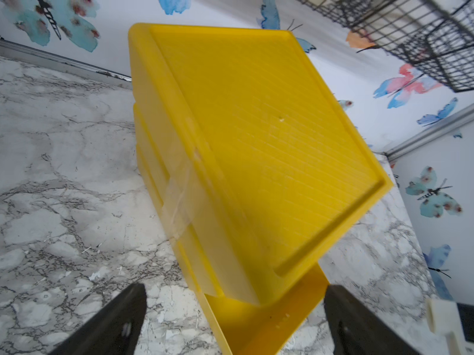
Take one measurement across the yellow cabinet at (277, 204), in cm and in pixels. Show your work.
Actual size ≈ 35.8 cm
Opposite edges: (201, 26), (319, 302)
Apparent size = √((319 − 201)² + (302 − 26)²) = 300 px
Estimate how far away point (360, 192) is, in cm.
17.3
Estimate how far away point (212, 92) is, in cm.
15.0
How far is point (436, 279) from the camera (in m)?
0.553
